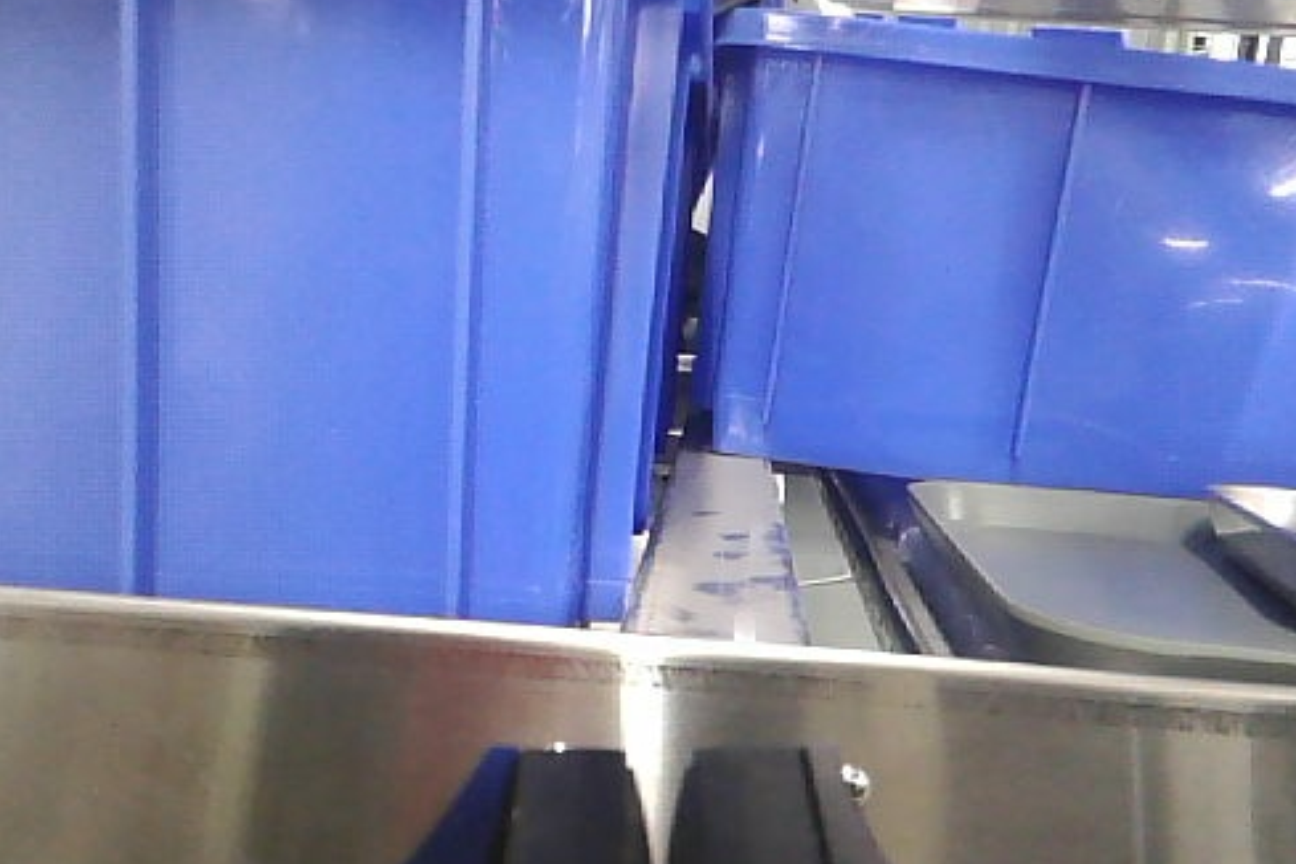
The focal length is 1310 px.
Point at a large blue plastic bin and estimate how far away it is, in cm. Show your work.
Pixel: (1069, 263)
Edge pixels: (1103, 486), (1132, 52)
Size in the image = √((1132 − 1103)² + (486 − 52)²) = 435 px
True size ≈ 16.8 cm
Distance from the camera = focal length × true size / size in the image = 1310 × 16.8 / 435 = 50.6 cm
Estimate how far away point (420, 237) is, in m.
0.278
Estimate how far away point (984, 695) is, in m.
0.258
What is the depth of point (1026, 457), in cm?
53.3
